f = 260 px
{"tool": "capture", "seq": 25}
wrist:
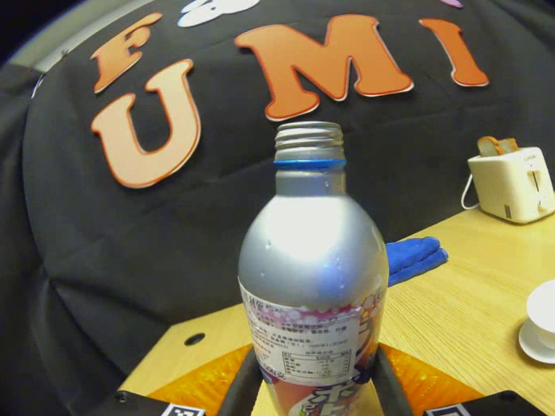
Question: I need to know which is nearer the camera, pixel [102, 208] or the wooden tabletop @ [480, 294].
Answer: wooden tabletop @ [480, 294]

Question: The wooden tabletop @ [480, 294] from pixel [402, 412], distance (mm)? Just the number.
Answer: 283

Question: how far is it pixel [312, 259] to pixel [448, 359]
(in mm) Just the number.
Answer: 219

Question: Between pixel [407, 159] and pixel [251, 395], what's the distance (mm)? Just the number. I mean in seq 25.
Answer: 587

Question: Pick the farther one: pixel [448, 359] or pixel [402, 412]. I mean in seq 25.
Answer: pixel [448, 359]

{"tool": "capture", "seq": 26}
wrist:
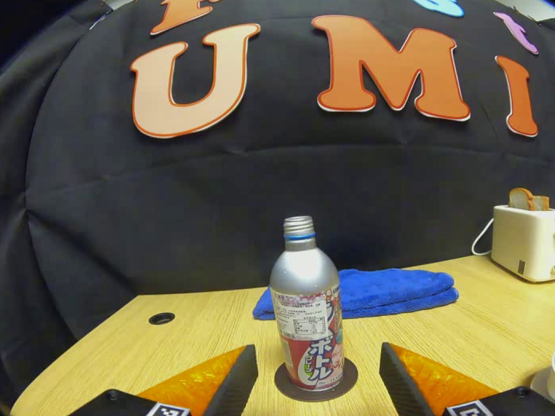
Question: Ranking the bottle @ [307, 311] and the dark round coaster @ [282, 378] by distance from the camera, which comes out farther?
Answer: dark round coaster

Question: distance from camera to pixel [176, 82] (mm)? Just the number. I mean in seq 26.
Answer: 462

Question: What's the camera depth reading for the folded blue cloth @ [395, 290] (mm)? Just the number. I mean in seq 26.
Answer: 361

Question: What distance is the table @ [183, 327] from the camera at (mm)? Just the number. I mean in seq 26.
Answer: 379

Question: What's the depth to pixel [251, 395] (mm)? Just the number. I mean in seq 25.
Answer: 93

